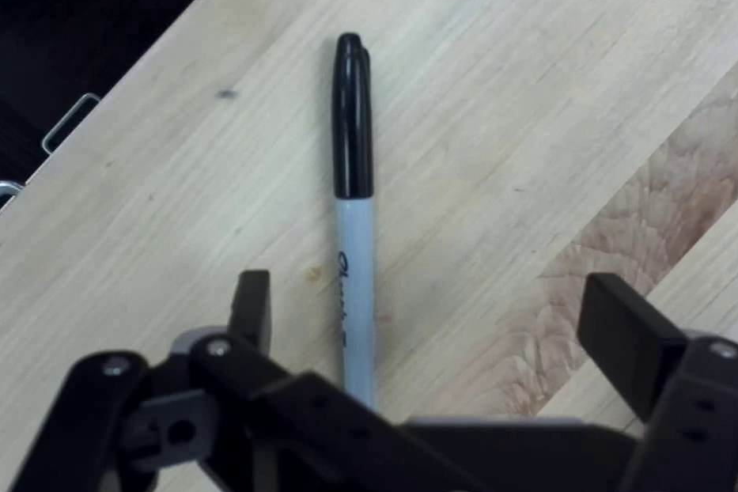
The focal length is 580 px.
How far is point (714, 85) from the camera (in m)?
0.216
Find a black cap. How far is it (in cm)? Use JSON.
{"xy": [352, 70], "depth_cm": 17.7}
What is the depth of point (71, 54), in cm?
94.7
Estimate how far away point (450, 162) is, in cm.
20.1
